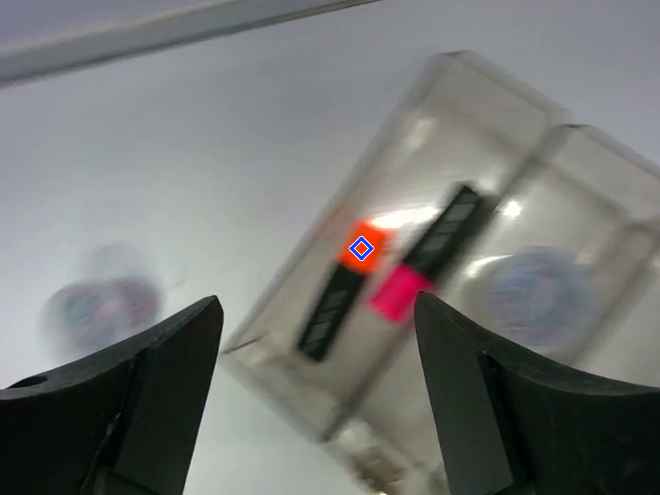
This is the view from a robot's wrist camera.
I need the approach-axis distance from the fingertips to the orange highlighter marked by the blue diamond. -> About 9.8 centimeters
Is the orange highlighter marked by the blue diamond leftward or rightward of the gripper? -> Right
